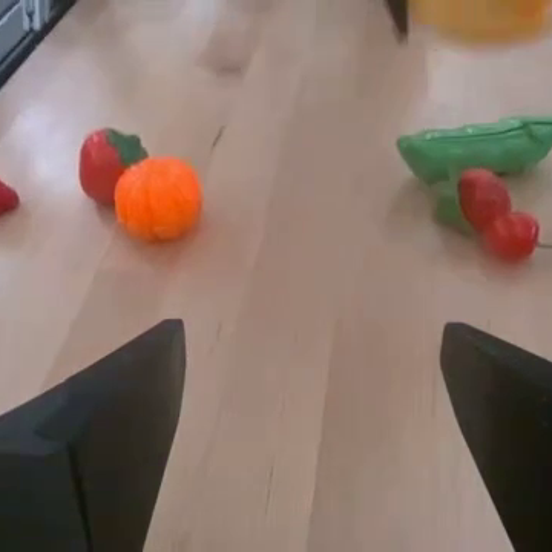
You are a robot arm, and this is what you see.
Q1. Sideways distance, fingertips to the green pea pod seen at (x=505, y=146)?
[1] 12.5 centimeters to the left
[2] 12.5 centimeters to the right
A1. [2]

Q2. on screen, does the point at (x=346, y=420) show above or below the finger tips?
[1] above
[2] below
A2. [2]

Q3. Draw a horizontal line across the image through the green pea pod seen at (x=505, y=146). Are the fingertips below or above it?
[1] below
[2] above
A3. [1]

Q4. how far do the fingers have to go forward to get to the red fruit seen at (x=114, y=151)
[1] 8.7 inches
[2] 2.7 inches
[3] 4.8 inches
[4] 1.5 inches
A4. [1]

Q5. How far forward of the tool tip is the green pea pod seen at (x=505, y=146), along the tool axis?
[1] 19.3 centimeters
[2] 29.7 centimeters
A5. [1]

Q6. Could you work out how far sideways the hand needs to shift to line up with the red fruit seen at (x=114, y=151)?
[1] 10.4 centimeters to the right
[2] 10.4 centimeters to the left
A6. [2]

